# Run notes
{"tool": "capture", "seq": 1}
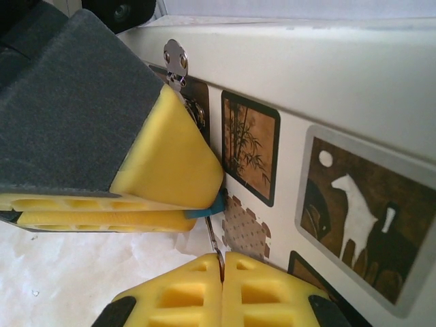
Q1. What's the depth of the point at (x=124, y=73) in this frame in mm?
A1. 75

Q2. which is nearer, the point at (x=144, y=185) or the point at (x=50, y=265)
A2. point at (x=144, y=185)

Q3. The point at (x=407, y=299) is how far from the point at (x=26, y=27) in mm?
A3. 110

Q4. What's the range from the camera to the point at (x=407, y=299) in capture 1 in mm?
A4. 47

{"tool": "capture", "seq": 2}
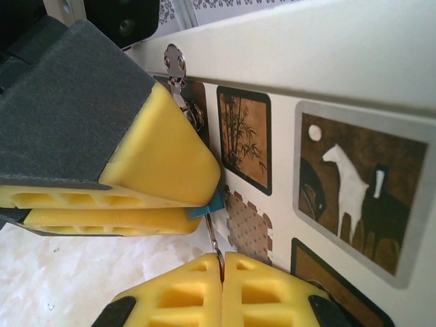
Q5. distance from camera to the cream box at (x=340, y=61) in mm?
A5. 42

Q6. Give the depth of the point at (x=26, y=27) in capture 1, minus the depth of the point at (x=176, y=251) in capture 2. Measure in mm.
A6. -136

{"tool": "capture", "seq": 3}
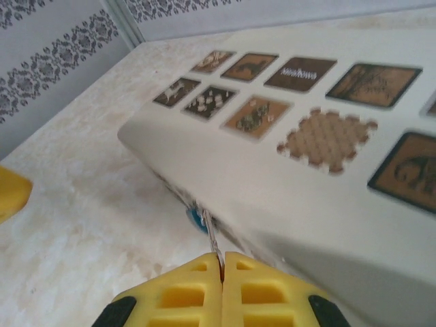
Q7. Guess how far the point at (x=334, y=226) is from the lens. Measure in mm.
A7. 109

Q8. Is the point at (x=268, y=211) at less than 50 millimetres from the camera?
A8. no

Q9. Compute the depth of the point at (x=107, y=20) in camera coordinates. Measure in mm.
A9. 701

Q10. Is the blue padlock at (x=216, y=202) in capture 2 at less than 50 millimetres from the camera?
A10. no

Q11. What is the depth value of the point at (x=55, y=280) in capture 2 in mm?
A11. 222

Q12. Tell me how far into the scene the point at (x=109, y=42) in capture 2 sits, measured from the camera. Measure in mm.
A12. 81

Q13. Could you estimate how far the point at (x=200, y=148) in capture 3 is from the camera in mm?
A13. 176

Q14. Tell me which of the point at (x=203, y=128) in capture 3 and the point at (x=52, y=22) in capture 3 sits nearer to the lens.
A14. point at (x=203, y=128) in capture 3

